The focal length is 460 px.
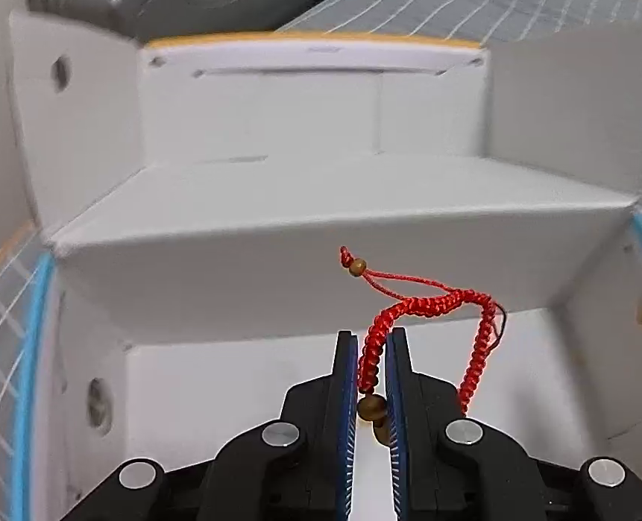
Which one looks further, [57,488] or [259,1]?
[259,1]

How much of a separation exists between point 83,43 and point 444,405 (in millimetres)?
293

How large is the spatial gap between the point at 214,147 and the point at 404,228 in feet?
0.830

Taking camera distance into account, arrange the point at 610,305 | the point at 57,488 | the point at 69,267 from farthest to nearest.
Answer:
the point at 610,305
the point at 69,267
the point at 57,488

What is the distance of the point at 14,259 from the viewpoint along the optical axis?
0.346 m

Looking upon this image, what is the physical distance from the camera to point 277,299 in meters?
0.266

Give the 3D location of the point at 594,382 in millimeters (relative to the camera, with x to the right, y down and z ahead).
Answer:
(195, 92, 281)

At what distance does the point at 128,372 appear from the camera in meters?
0.289

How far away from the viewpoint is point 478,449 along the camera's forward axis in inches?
2.72

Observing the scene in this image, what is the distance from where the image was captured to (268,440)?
7.4 centimetres

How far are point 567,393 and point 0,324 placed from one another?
0.438m

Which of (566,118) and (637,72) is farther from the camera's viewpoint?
(566,118)

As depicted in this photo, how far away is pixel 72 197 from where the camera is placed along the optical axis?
23.3 centimetres

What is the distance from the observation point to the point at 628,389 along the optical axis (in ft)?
0.791

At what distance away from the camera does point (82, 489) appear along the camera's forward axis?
0.192 metres

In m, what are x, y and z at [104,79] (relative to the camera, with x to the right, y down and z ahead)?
(-0.160, -0.127, 0.286)

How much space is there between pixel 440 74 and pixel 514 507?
1.414 ft
